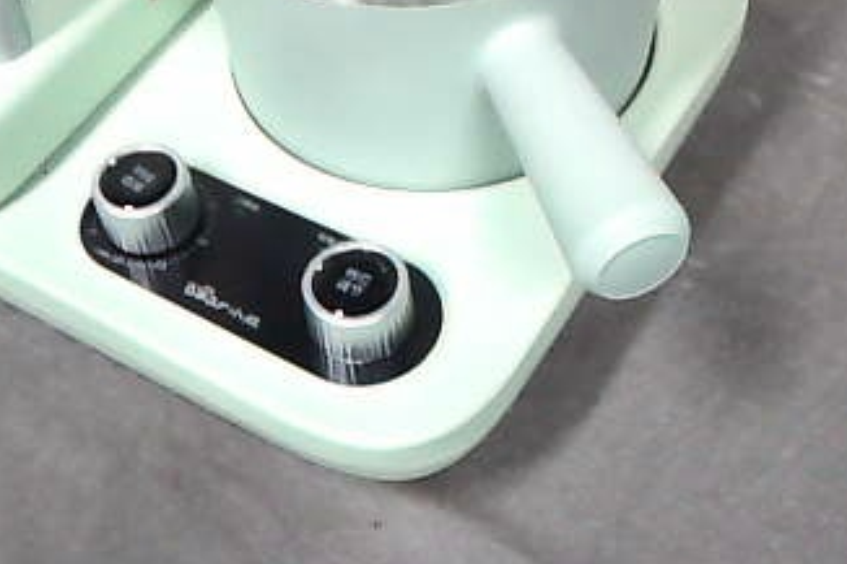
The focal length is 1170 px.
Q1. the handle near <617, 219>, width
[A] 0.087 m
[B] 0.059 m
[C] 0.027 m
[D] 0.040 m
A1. C

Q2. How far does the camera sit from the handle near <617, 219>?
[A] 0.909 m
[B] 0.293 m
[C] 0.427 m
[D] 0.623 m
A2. B

